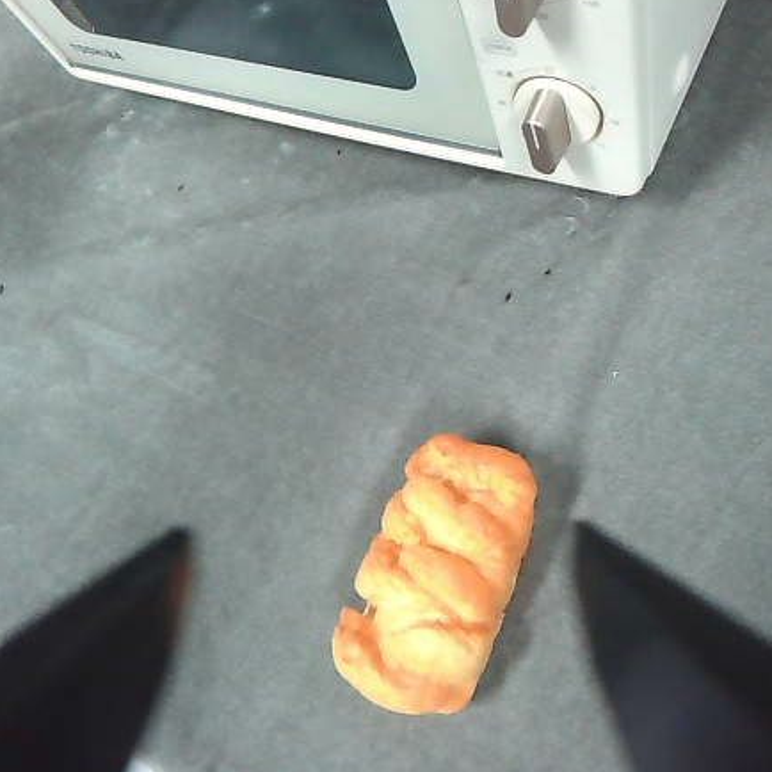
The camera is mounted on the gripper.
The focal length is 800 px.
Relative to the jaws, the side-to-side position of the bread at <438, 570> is 22 mm to the right.
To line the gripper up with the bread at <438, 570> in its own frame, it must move 109 mm down.
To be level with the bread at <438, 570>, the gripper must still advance 144 mm.
